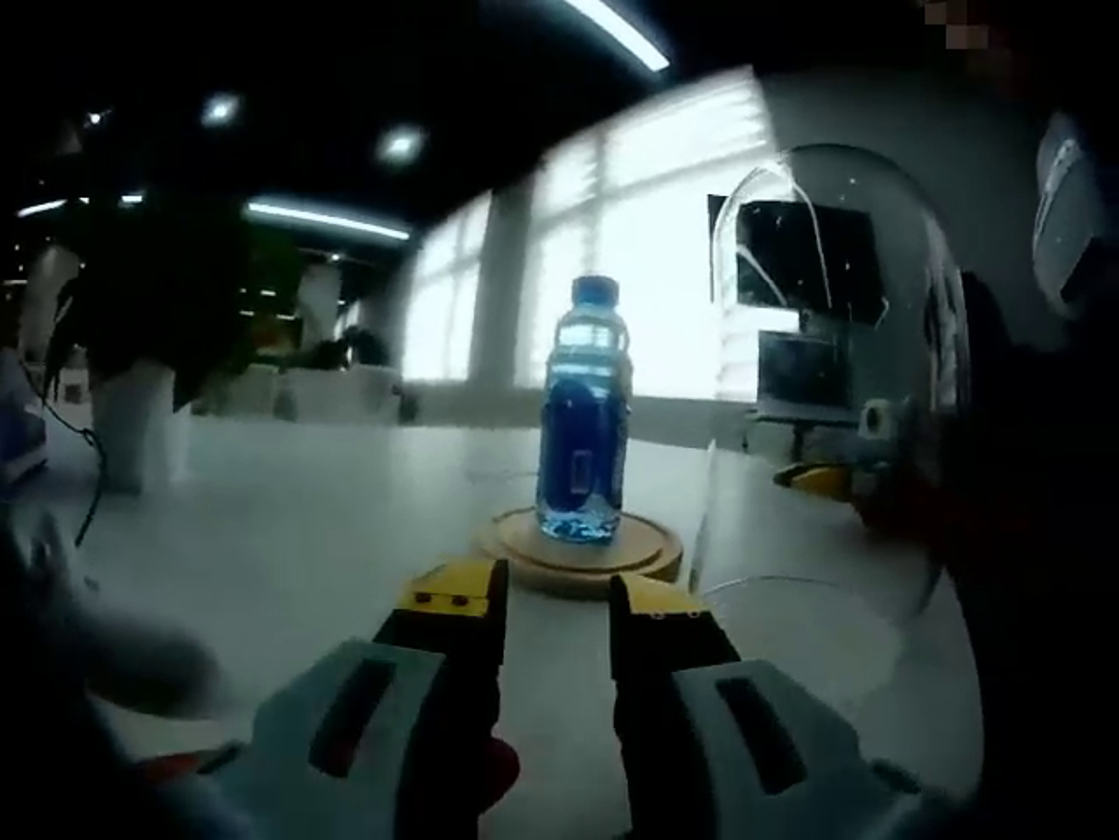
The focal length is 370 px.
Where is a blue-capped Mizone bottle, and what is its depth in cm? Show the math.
Location: (584, 433)
Edges: (544, 406), (628, 412)
Span in the image = √((628 − 544)² + (412 − 406)²) = 84 px
True span ≈ 6.5 cm
Depth = focal length × true span / span in the image = 370 × 6.5 / 84 = 28.6 cm
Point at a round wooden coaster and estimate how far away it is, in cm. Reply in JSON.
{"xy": [546, 564], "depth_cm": 24.2}
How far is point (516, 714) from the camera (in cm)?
11.5
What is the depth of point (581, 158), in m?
2.112
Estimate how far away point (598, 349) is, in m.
0.272
